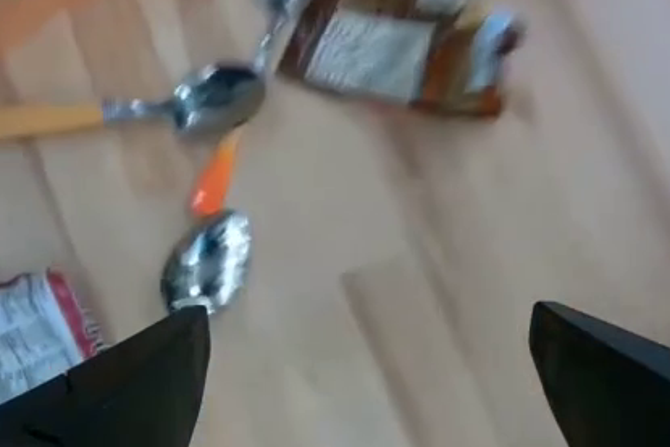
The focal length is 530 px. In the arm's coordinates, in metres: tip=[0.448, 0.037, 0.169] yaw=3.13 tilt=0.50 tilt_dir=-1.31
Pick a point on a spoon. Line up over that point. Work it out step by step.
Spoon: at (215, 100)
Where the gripper would land: (400, 317)
Gap right in the picture: about -0.094 m
Gap up in the picture: about 0.112 m
Picture right, in the arm's axes = (cos(yaw), sin(yaw)) = (cos(3.13), sin(3.13)) = (-1.000, 0.012)
Picture up, in the arm's axes = (-sin(yaw), cos(yaw)) = (-0.012, -1.000)
Move = gap right * picture right + gap up * picture up = -0.094 * (-1.000, 0.012) + 0.112 * (-0.012, -1.000) = (0.093, -0.113) m
New position = tip + move = (0.448, 0.037) + (0.093, -0.113) = (0.541, -0.076) m
Length of the move = sqrt(0.093^2 + (-0.113)^2) = 0.146 m
Lined up to begin with (within 0.02 m)? 0.146 >= 0.02, so no
